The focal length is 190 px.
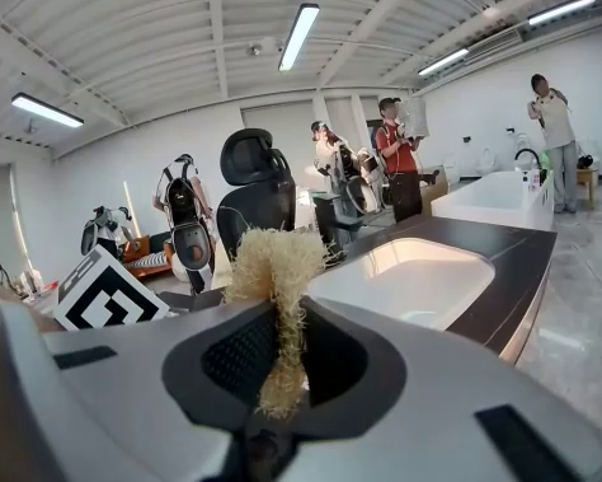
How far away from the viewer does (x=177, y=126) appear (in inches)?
102.32

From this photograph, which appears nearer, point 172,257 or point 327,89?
point 172,257

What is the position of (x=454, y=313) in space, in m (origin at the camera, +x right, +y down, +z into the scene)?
(0.234, 0.122, 0.254)

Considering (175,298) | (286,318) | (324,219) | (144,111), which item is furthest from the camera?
(144,111)

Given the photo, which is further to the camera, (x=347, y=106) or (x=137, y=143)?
(x=347, y=106)

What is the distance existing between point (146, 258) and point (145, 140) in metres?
2.054

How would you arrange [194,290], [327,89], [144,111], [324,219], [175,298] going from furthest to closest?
[327,89] > [144,111] > [194,290] > [175,298] > [324,219]

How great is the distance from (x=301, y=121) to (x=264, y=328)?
13.008 ft

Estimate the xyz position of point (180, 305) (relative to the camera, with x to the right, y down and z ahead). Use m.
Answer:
(-0.397, 0.232, 0.585)

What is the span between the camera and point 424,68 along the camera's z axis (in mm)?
2375

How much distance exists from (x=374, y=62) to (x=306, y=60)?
138.8 centimetres

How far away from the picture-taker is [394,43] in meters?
1.897

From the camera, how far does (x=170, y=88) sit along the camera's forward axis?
198.7 centimetres

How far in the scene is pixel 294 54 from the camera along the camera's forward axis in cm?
163.0

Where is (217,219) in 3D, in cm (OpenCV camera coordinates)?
(-20.2, -4.8, 44.1)

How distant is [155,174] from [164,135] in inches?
28.38

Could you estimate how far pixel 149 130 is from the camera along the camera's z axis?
8.070ft

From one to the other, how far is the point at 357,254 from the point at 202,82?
11.086ft

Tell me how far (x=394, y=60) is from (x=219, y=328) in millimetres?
4484

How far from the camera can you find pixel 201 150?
2.831 metres

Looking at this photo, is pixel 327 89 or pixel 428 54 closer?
pixel 428 54

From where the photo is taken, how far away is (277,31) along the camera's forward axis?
1.456 m

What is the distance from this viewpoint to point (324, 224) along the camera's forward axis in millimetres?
497
